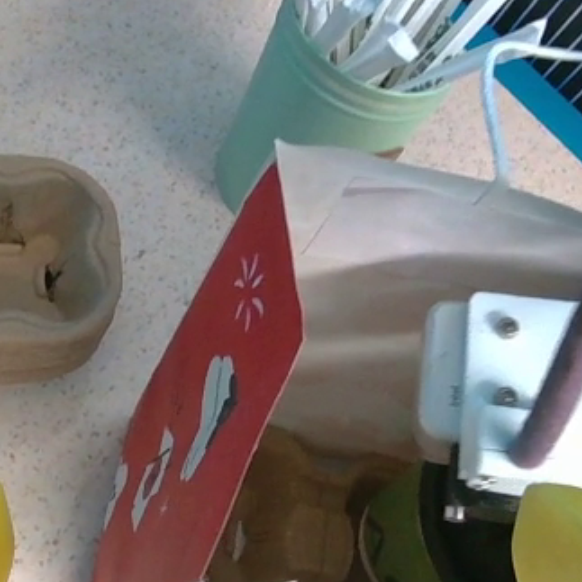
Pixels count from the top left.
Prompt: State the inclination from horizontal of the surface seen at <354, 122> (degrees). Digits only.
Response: 88

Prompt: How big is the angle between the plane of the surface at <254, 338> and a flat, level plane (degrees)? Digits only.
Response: 87

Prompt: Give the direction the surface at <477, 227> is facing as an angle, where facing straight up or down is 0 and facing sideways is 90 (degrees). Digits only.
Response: 69

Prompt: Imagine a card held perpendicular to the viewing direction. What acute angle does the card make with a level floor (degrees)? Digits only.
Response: 34

